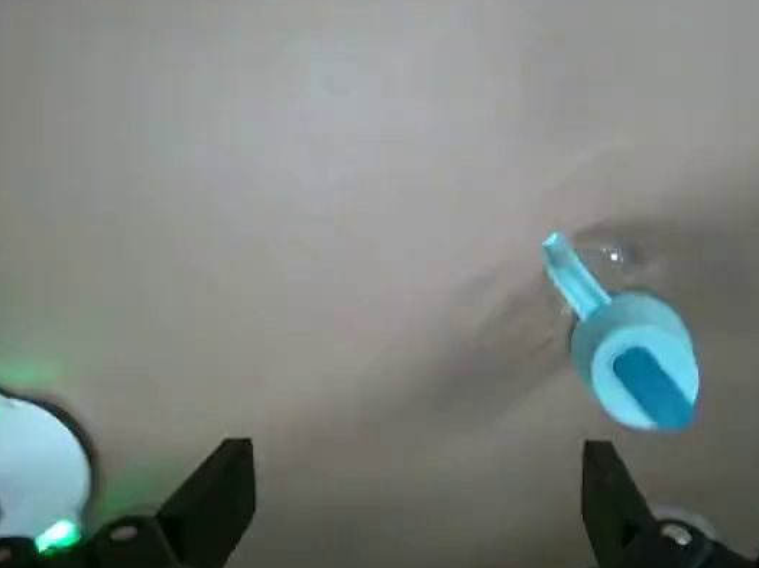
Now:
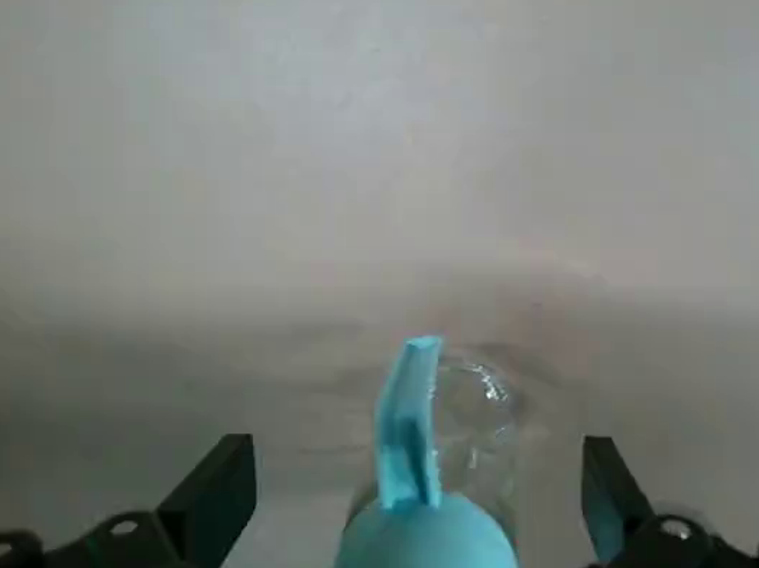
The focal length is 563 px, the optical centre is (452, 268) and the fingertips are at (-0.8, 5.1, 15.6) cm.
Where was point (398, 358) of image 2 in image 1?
[543, 254]
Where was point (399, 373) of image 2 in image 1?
[550, 258]
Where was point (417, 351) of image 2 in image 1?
[550, 247]
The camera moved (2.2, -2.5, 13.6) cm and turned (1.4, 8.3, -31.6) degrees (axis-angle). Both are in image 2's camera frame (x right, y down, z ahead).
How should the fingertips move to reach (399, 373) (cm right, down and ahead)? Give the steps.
Match in image 1: (550, 258)
Lens distortion: small
Without the rotation = (550, 258) rotated by (-1.4, -8.3, 31.6) degrees = (459, 302)
Shift in y = 302 - 373 = -71 px
Pixels from centre = 302 - 268 = 34 px
Depth = (focal length · move down - pixels from centre · move ahead) / shift = (563 · (-2.5) - 34 · 13.6) / (-71) = (-1407.5 - 462.4) / (-71) = -1869.9 / (-71) = 26.3 cm
Right of the camera = (x - centre x) · depth / focal length = (399 - 452) · 26.3 / 563 = -2.5 cm
Down from the camera = (y - centre y) · depth / focal length = (373 - 268) · 26.3 / 563 = 4.9 cm
Offset = (right, down, depth) - fingertips = (-2.5, 4.9, 26.3) - (-0.8, 5.1, 15.6) = (-1.7, -0.2, 10.7) cm
Would the fingertips close on that exact spot? no
